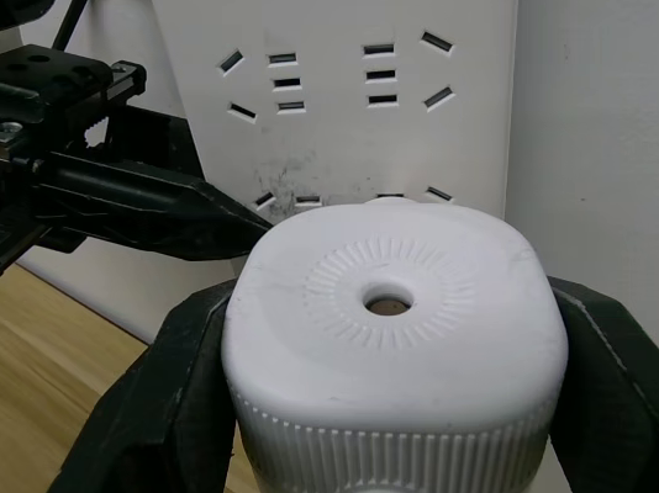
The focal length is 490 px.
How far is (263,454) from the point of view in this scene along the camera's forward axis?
2.89 inches

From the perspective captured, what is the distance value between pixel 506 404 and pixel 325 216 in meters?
0.052

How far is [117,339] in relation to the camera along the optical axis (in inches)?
17.02

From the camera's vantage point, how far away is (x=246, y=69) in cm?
12.2

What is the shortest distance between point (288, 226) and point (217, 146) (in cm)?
4.9

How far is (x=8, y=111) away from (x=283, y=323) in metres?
0.109

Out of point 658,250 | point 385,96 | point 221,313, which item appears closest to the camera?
point 221,313

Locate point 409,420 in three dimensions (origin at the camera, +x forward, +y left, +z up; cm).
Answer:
(6.3, -1.0, -2.3)

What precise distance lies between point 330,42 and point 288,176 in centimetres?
3.8

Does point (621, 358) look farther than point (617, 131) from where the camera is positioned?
No

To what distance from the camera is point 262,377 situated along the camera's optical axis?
2.70 inches

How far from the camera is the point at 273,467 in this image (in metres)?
0.073

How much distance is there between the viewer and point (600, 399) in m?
0.069

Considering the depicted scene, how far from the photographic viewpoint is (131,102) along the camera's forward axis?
27.3 centimetres

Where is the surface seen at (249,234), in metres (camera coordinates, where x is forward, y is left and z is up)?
(0.138, 0.022, 0.003)

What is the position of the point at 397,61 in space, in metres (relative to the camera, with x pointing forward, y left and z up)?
(0.115, -0.017, 0.045)

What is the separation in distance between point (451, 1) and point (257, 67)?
0.049 meters

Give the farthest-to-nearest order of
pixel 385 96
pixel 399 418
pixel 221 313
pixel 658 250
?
pixel 658 250 > pixel 385 96 > pixel 221 313 > pixel 399 418

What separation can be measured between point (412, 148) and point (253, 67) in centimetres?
4.6

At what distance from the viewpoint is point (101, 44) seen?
0.873 feet

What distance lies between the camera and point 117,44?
0.850 ft

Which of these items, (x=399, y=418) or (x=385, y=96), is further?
(x=385, y=96)
